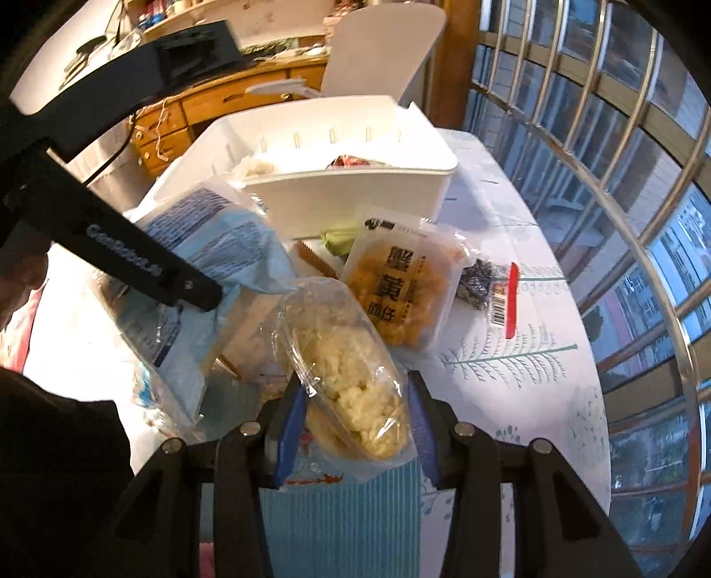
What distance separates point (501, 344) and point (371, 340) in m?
0.16

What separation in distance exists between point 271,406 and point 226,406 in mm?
152

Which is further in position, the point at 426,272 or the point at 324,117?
the point at 324,117

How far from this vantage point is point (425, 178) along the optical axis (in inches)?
8.24

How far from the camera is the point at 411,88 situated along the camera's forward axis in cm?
51.8

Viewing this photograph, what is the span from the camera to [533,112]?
373 mm

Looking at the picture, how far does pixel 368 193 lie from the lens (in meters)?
0.23

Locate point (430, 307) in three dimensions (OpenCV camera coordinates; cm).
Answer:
(5.5, 0.2, 19.6)

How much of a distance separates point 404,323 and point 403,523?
159mm

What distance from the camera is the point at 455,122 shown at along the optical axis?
2.324ft

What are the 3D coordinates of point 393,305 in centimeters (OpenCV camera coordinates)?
(2.7, 0.0, 19.8)

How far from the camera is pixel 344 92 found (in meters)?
0.69

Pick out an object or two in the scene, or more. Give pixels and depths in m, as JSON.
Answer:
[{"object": "wooden desk", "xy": [213, 102], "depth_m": 0.789}, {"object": "red strip", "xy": [512, 302], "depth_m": 0.247}, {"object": "basket", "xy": [356, 200], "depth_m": 0.232}, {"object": "tablecloth", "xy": [511, 356], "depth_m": 0.220}]

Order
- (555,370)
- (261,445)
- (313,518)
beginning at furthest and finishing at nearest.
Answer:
(555,370)
(313,518)
(261,445)

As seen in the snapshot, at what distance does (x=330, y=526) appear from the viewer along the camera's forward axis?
0.16 meters

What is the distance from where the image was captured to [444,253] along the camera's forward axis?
0.20m

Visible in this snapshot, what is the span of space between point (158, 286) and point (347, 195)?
18.0 cm

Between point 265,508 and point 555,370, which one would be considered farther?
point 555,370
